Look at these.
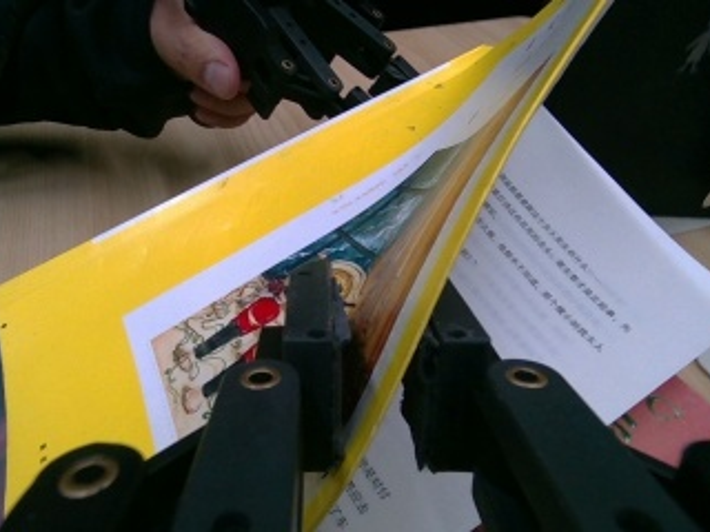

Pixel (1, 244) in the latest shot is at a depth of 27 centimetres.
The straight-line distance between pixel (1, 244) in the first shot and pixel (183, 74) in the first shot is 15 centimetres.
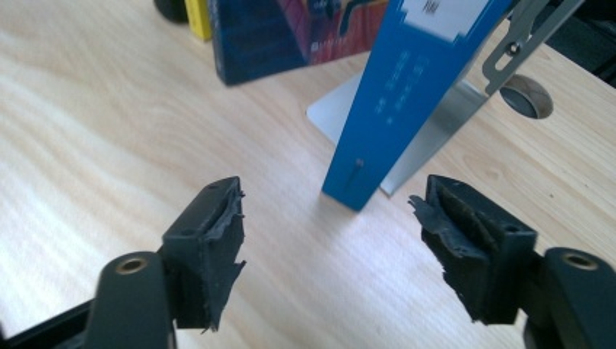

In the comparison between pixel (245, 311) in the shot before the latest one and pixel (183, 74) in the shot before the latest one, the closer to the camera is pixel (245, 311) in the shot before the latest one.
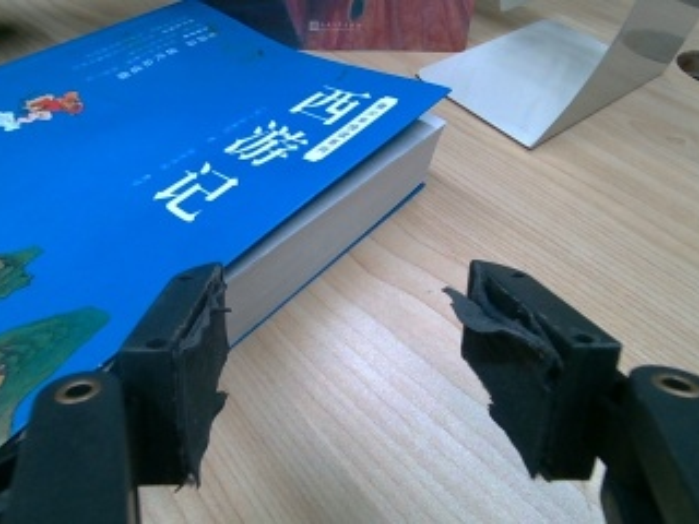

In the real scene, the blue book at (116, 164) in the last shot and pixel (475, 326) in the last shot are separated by 14 centimetres, point to point.
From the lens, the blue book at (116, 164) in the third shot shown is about 16 centimetres away.
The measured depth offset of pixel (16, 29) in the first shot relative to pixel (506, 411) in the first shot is 20 centimetres.
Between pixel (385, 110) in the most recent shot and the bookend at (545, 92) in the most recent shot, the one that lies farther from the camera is the bookend at (545, 92) in the most recent shot.
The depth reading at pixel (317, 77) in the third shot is 20 centimetres.
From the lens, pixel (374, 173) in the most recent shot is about 17 centimetres away.
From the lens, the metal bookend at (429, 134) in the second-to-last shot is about 23 centimetres away.
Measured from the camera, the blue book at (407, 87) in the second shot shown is 11 centimetres away.
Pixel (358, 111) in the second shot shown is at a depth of 13 centimetres.
